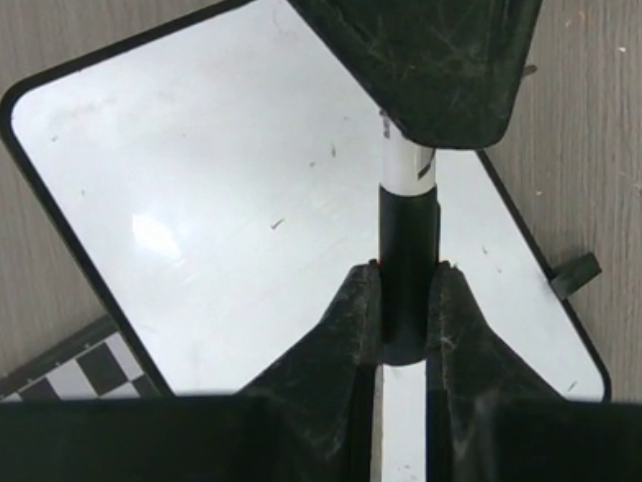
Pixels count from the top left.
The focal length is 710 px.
i need the depth for the spot at pixel 225,269
(A) 0.21m
(B) 0.54m
(C) 0.13m
(D) 0.33m
(D) 0.33m

Tell which is farther away: the spot at pixel 547,287 or the spot at pixel 30,382.
(A) the spot at pixel 30,382
(B) the spot at pixel 547,287
(A) the spot at pixel 30,382

If I'm looking through this camera, how far away is the spot at pixel 524,177?
(A) 0.60m
(B) 0.41m
(B) 0.41m

From where this photo was taken, how far away is the spot at pixel 95,363?
(A) 0.57m
(B) 0.85m
(A) 0.57m

Checking: how far is the spot at pixel 641,28 from my camera right now?
(A) 0.76m
(B) 0.17m
(C) 0.36m
(C) 0.36m

